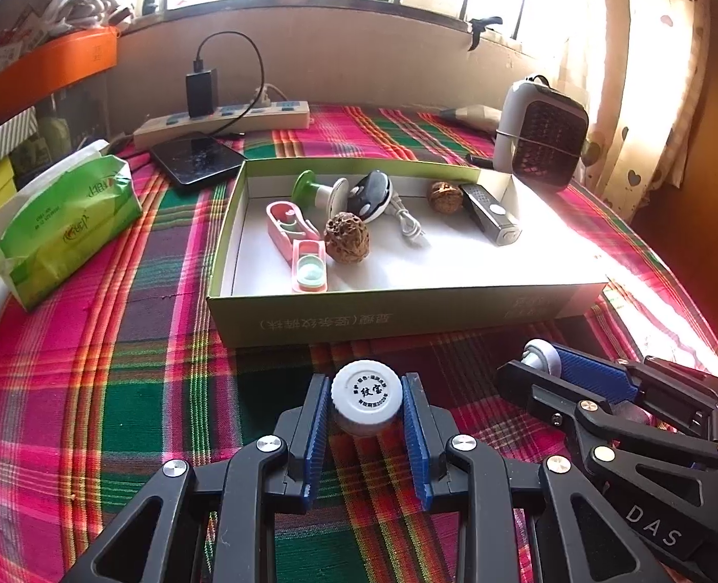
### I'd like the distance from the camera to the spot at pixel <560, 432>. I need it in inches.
5.1 in

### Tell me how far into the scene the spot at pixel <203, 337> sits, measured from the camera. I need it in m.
0.149 m

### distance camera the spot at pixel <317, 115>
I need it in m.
0.443 m

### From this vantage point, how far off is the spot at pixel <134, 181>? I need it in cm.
26.2 cm

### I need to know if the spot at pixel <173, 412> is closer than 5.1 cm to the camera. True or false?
false

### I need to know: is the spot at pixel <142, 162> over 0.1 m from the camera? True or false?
true

